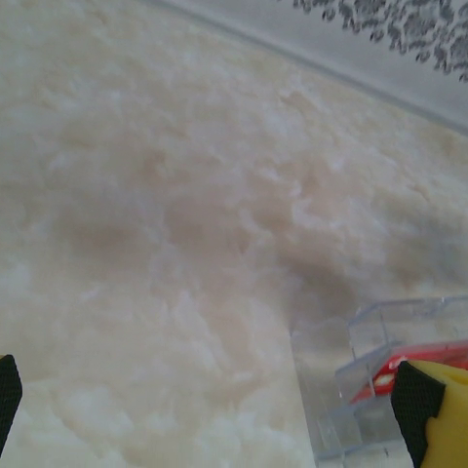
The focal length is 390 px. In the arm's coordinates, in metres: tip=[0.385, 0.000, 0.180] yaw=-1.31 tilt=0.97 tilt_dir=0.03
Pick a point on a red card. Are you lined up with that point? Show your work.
Red card: at (448, 353)
Spot straight below the gripper: (120, 410)
Error right in the picture ≈ 0.165 m
Error up in the picture ≈ 0.027 m
Picture right, in the arm's axes = (cos(yaw), sin(yaw)) = (cos(-1.31), sin(-1.31)) = (0.258, -0.966)
Picture up, in the arm's axes = (-sin(yaw), cos(yaw)) = (0.966, 0.258)
Move = error right × picture right + error up × picture up = 0.165 × (0.258, -0.966) + 0.027 × (0.966, 0.258) = (0.069, -0.152) m
Goal = tip + move = (0.385, 0.000) + (0.069, -0.152) = (0.454, -0.152) m
Length of the move = √(0.069² + (-0.152)²) = 0.167 m
Lined up (within 0.02 m)? 0.167 ≥ 0.02, so no
